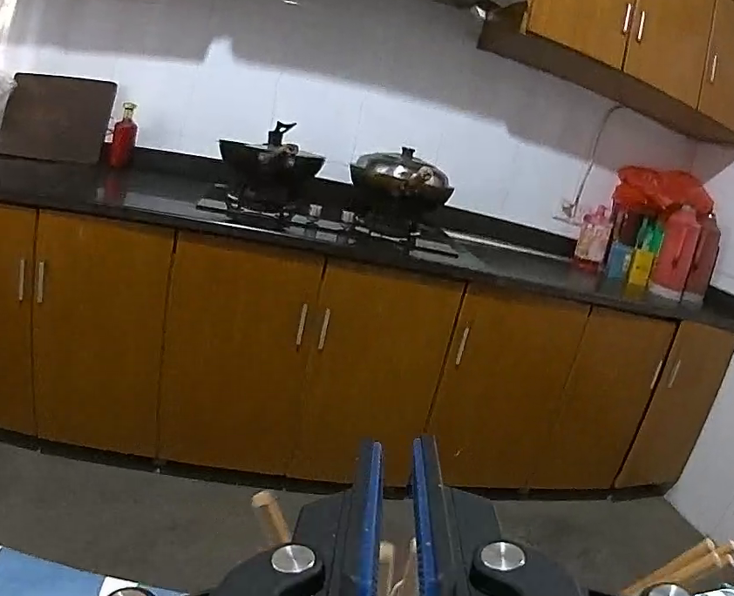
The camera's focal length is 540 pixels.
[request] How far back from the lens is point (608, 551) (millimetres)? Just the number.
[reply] 1475
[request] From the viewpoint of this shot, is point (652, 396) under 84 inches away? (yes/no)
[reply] yes
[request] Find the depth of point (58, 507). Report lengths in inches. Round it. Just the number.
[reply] 46
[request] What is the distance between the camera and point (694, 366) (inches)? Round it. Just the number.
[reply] 65
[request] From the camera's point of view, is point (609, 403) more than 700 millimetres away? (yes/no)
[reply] yes
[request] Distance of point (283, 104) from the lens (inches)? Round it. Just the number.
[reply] 68
